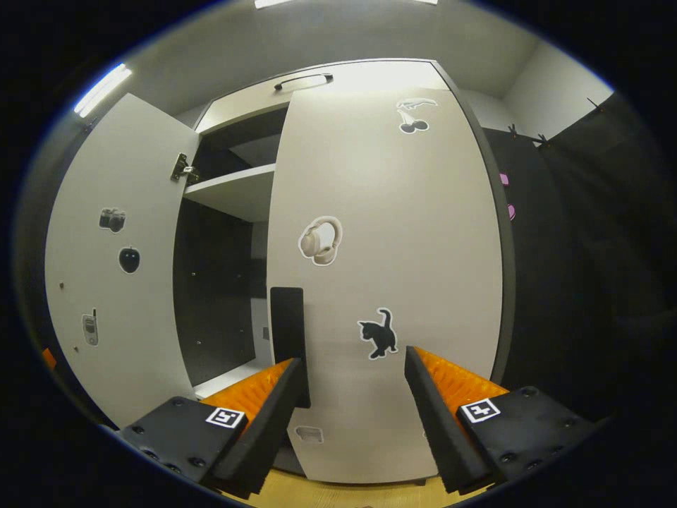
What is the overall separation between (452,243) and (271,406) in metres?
0.214

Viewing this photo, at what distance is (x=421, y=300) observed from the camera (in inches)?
8.08

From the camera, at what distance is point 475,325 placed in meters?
0.189

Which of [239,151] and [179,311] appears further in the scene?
[239,151]

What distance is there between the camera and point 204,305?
17.03 inches

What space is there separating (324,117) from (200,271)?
415 mm

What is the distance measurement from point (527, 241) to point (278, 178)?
884 millimetres

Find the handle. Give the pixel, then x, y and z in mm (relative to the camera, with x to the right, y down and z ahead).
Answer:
[288,324], at (-48, 75, 198)

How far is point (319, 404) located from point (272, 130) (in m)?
0.546

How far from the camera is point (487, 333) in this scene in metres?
0.184

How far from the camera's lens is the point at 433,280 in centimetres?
20.5

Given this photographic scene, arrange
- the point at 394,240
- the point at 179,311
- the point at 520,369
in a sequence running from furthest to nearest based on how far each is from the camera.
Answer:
1. the point at 520,369
2. the point at 179,311
3. the point at 394,240

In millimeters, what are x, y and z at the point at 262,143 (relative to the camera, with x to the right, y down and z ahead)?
(-181, -295, 454)

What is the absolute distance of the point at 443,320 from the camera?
19.7 cm

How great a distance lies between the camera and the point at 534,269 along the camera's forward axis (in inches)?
24.30

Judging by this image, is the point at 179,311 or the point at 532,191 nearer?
the point at 179,311

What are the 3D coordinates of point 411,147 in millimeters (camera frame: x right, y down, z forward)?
(85, -144, 230)

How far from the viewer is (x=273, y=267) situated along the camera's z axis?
245mm
